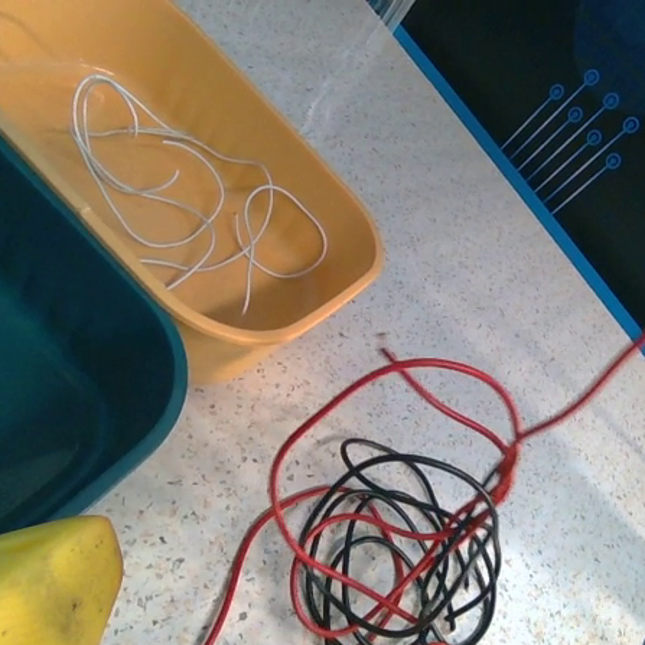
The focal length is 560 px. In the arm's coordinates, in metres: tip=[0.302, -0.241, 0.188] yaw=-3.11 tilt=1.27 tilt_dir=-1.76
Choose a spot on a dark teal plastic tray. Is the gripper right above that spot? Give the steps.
Dark teal plastic tray: at (56, 364)
Spot straight below the gripper: below the picture
Gap right in the picture ~ -0.067 m
Gap up in the picture ~ 0.119 m
Picture right, in the arm's axes = (cos(yaw), sin(yaw)) = (cos(-3.11), sin(-3.11)) = (-1.000, -0.032)
Picture up, in the arm's axes = (-sin(yaw), cos(yaw)) = (0.032, -1.000)
Move = gap right * picture right + gap up * picture up = -0.067 * (-1.000, -0.032) + 0.119 * (0.032, -1.000) = (0.071, -0.117) m
Target = tip + move = (0.302, -0.241) + (0.071, -0.117) = (0.373, -0.358) m
Distance to move = sqrt(0.071**2 + (-0.117)**2) = 0.137 m
Lined up (within 0.02 m)? 0.137 >= 0.02, so no
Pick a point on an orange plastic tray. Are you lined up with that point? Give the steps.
Orange plastic tray: at (18, 56)
Spot straight below the gripper: below the picture
Gap right in the picture ~ -0.158 m
Gap up in the picture ~ 0.291 m
Picture right, in the arm's axes = (cos(yaw), sin(yaw)) = (cos(-3.11), sin(-3.11)) = (-1.000, -0.032)
Picture up, in the arm's axes = (-sin(yaw), cos(yaw)) = (0.032, -1.000)
Move = gap right * picture right + gap up * picture up = -0.158 * (-1.000, -0.032) + 0.291 * (0.032, -1.000) = (0.167, -0.286) m
Target = tip + move = (0.302, -0.241) + (0.167, -0.286) = (0.469, -0.527) m
Distance to move = sqrt(0.167**2 + (-0.286)**2) = 0.331 m
Lined up (within 0.02 m)? 0.331 >= 0.02, so no
